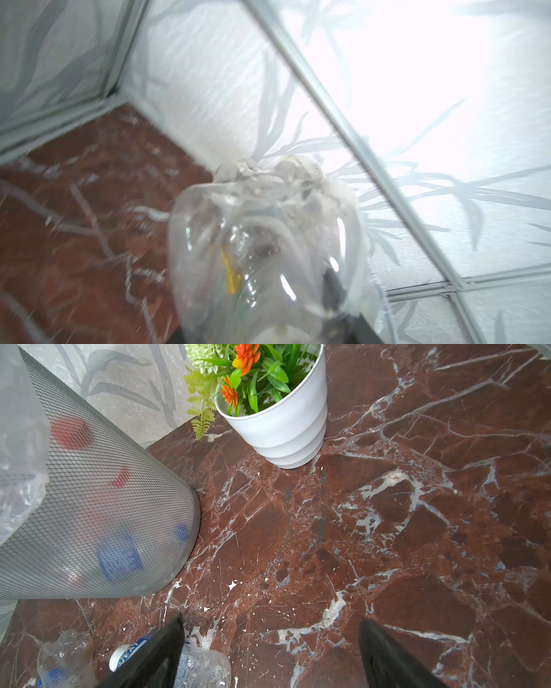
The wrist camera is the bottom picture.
Query: Project the fingertip-to-blue-label bottle @ (202, 668) vector onto the approach axis: how long is it, in inches?
Result: 2.6
Query: What's the left-right and up-down distance between where the gripper is pointing and the blue-label bottle @ (202, 668), in inches? Positive means right and down.
Result: -2.9, 6.4
